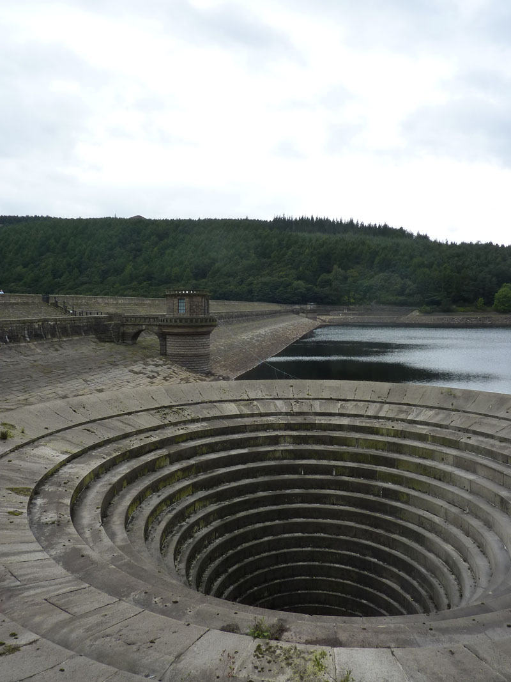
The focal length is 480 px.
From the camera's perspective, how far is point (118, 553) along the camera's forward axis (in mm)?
7625

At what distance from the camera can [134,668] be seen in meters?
4.46

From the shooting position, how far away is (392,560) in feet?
39.5

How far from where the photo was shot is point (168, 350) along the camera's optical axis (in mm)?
42344

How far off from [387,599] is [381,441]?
3.95 meters

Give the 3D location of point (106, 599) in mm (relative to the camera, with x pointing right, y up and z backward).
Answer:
(-1765, -3075, -5703)

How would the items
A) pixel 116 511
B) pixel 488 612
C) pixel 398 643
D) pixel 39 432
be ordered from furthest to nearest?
pixel 39 432 → pixel 116 511 → pixel 488 612 → pixel 398 643

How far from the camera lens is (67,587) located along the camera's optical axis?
5.95 m

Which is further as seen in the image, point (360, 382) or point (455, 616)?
point (360, 382)

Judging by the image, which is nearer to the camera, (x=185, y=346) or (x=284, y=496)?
(x=284, y=496)

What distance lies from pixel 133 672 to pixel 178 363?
38.0 m

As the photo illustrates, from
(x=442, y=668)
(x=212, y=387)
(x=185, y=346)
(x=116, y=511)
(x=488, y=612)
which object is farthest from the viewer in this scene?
(x=185, y=346)

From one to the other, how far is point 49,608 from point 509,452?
34.5 feet

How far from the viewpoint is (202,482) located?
1223cm

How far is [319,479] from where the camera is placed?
13.5 metres

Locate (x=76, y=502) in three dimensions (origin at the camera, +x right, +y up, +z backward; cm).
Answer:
(-348, -314, -933)

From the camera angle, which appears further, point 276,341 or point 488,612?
point 276,341

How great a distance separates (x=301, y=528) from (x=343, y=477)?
179 cm

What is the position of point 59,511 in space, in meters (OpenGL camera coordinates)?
(-3.47, -3.02, -8.51)

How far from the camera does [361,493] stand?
13.2 metres

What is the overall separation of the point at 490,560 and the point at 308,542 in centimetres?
506

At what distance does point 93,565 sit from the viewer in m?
6.92

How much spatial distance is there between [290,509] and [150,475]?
13.4 feet
